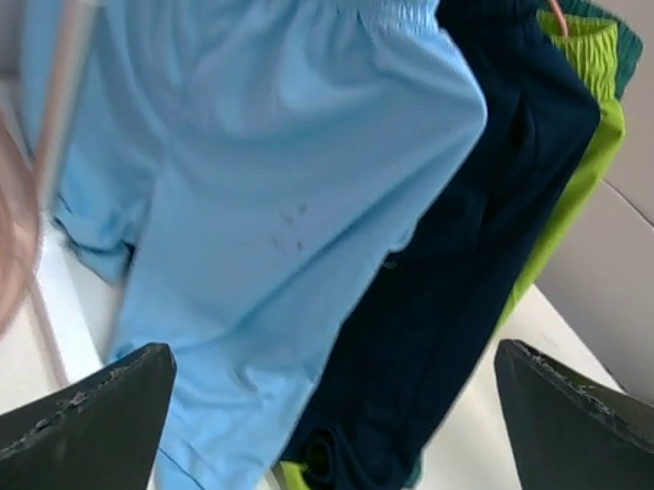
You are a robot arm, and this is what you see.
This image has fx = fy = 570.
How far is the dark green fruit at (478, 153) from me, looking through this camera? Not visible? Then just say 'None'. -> None
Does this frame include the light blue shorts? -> Yes.
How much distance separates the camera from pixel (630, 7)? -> About 765 mm.
